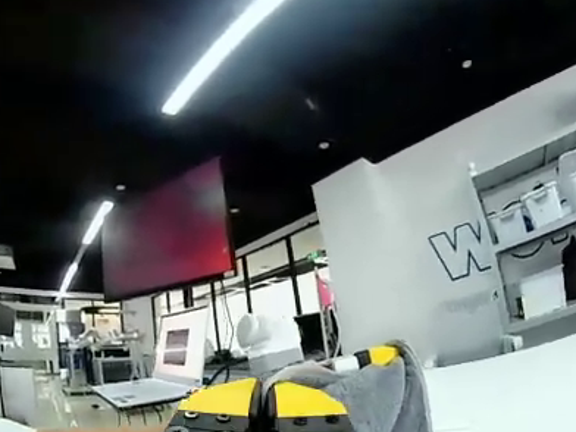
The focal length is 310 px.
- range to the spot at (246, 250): 513 centimetres
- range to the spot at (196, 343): 81 centimetres
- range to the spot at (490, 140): 242 centimetres
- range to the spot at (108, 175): 283 centimetres
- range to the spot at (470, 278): 237 centimetres
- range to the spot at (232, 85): 223 centimetres
